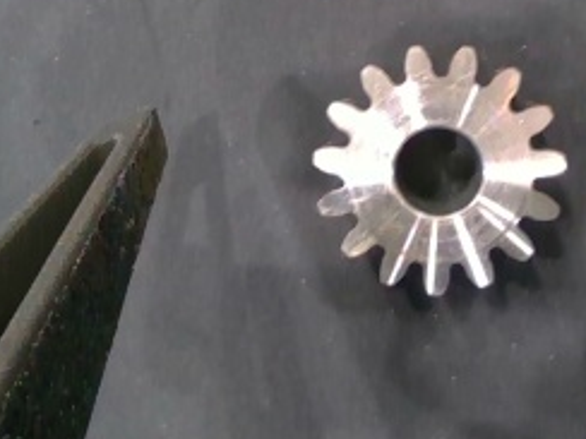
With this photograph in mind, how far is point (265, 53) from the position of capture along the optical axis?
0.506 ft

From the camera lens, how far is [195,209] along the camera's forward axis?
0.162m

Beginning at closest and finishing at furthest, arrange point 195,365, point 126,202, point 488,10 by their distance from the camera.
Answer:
point 126,202 → point 488,10 → point 195,365

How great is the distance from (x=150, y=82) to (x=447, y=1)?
0.061 metres

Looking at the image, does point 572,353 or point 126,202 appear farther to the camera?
point 572,353

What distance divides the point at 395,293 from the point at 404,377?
0.018 m

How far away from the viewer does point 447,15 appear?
147 millimetres

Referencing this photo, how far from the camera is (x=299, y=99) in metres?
0.155

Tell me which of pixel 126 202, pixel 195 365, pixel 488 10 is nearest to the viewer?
pixel 126 202

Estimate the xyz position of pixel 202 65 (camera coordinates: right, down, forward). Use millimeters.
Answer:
(-17, -31, 157)

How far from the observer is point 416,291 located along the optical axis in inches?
6.25

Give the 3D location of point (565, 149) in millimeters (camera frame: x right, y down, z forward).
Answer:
(54, -14, 148)

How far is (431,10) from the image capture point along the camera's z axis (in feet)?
0.484

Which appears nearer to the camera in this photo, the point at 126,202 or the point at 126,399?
the point at 126,202

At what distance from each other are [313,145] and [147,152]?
4.3 centimetres

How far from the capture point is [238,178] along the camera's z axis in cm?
16.0

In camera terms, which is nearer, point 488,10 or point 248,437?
point 488,10

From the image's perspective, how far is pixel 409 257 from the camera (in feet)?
0.432

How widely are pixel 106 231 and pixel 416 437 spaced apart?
0.089 metres

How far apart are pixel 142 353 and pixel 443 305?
2.50 inches

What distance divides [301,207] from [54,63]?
0.188ft

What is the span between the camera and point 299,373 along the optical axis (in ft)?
0.544

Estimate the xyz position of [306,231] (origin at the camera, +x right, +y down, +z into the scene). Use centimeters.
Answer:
(0.3, 0.2, 16.0)
